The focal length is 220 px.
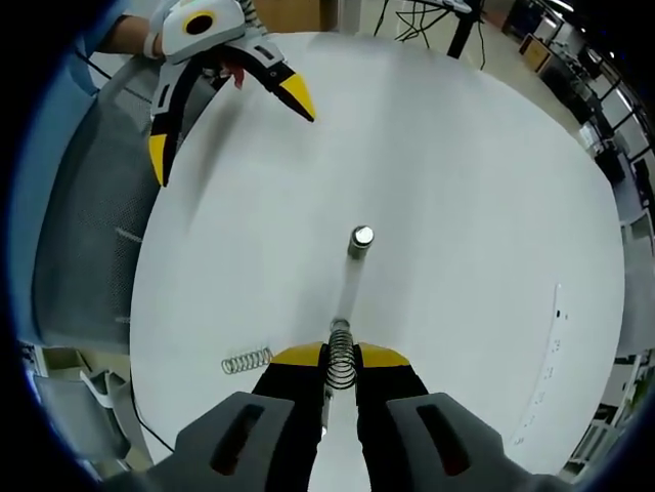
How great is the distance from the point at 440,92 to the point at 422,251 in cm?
26.1

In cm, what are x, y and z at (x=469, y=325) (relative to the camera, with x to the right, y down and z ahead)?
(13.3, 7.6, 18.0)

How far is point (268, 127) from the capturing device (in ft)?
0.73

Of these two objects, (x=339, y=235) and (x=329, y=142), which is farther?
(x=329, y=142)

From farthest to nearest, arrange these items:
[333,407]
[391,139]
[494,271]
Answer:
[391,139] → [494,271] → [333,407]

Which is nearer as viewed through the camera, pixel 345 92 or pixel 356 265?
pixel 356 265

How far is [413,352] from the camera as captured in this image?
0.578ft

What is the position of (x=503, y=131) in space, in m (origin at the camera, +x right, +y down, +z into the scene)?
(0.265, -0.189, 0.230)

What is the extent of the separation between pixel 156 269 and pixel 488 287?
1.234 feet

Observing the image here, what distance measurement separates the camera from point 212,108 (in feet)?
0.78

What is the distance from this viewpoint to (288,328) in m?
0.18

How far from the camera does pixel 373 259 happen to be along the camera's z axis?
0.633ft

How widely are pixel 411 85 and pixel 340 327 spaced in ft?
1.10

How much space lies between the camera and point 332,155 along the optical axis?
214mm

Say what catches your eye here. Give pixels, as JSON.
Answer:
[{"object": "spring", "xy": [342, 364]}]

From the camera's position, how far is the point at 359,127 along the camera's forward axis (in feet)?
0.73

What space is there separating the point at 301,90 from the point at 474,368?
0.32 metres

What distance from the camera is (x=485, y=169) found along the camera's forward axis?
21.4 cm
